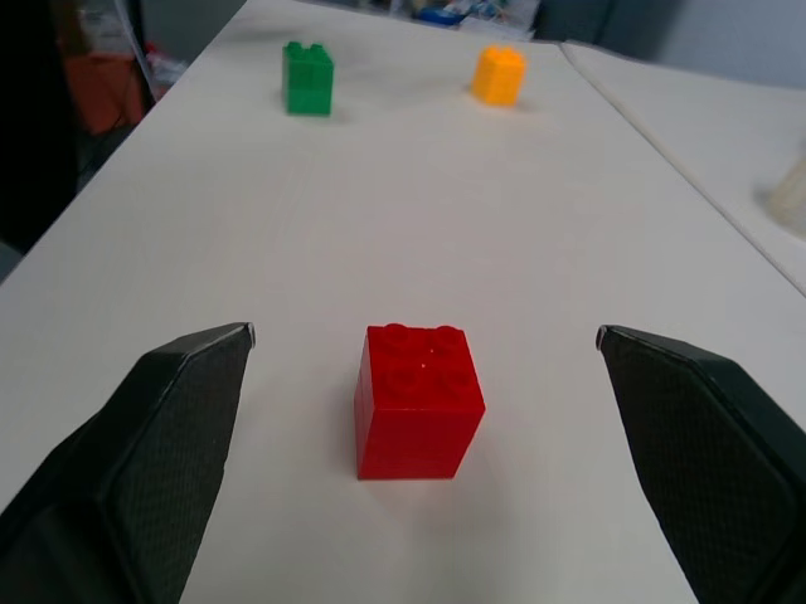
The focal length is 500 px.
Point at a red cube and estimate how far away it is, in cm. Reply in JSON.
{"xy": [418, 400], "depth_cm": 13.3}
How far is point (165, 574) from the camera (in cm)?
6.3
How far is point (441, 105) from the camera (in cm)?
41.4
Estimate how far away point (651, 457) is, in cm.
8.1
